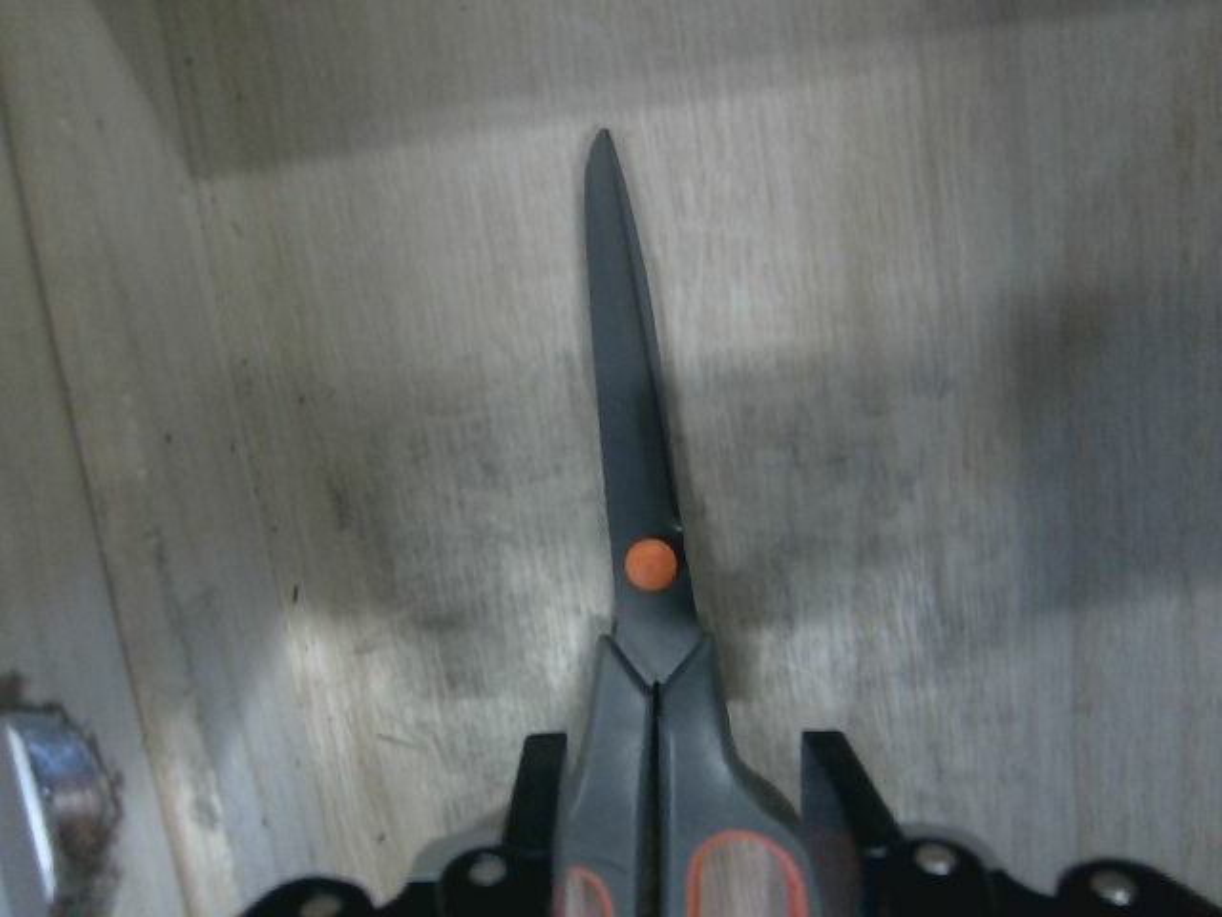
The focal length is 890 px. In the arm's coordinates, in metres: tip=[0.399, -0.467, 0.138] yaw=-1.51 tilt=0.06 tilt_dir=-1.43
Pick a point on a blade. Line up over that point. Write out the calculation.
Blade: pixel (655, 621)
Where the gripper would land: (678, 773)
Error right in the image ≈ -0.002 m
Error up in the image ≈ 0.026 m
Image right, in the arm's axes = (cos(yaw), sin(yaw)) = (cos(-1.51), sin(-1.51)) = (0.061, -0.998)
Image up, in the arm's axes = (-sin(yaw), cos(yaw)) = (0.998, 0.061)
Move = error right · image right + error up · image up = -0.002 · (0.061, -0.998) + 0.026 · (0.998, 0.061) = (0.026, 0.004) m
Goal = tip + move = (0.399, -0.467) + (0.026, 0.004) = (0.425, -0.463) m
Distance to move = √(0.026² + 0.004²) = 0.026 m
Already lined up (within 0.02 m)? 0.026 ≥ 0.02, so no
